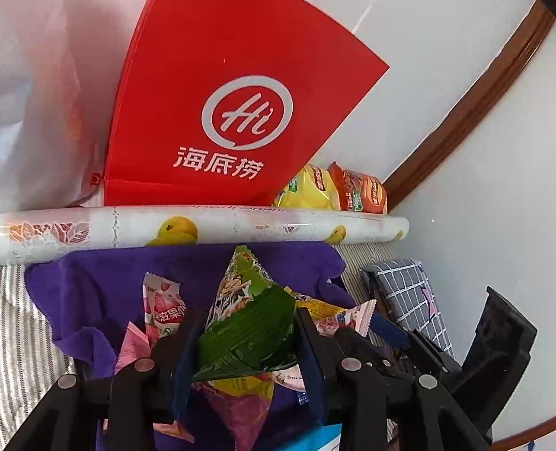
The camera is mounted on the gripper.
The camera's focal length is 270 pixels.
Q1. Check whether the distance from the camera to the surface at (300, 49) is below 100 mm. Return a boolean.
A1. False

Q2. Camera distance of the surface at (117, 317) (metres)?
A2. 0.196 m.

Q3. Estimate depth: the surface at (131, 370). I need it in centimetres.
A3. 6.3 cm.

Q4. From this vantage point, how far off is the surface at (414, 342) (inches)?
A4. 8.4 in.

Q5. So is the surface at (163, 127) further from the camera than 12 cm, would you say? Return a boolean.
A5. True

